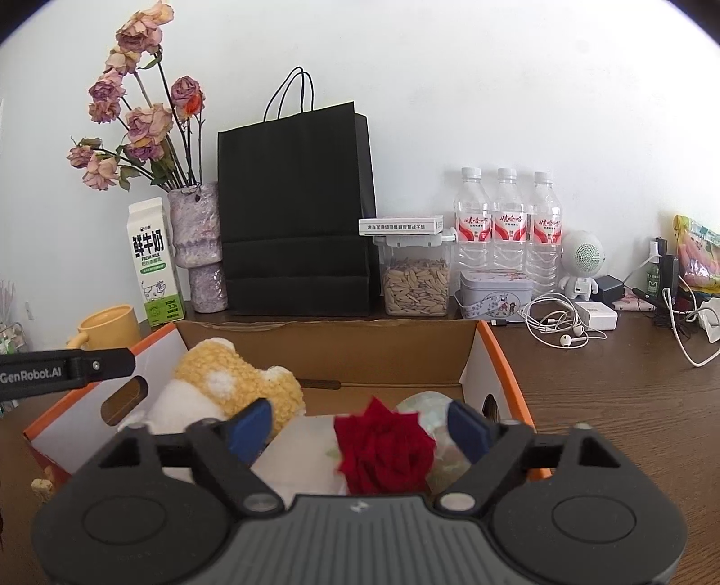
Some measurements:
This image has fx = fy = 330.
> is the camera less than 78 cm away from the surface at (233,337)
Yep.
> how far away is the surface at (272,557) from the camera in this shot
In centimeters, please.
4.1 cm.
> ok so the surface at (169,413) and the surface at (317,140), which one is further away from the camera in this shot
The surface at (317,140).
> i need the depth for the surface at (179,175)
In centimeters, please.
50.4 cm.
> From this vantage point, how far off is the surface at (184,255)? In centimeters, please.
53.7 cm.
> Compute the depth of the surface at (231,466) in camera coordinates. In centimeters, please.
6.7 cm.
